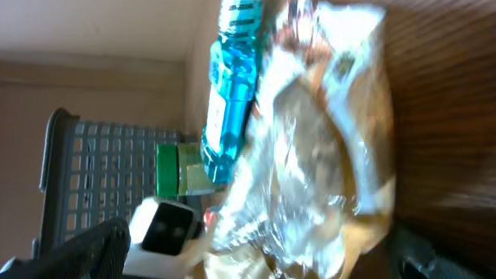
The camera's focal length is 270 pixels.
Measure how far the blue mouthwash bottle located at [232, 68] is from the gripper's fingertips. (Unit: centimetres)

About 14.0 centimetres

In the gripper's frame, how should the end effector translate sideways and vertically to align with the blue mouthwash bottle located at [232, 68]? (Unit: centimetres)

Left 2.0 centimetres and up 3.0 centimetres

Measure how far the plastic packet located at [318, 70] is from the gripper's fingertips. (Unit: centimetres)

About 6.6 centimetres

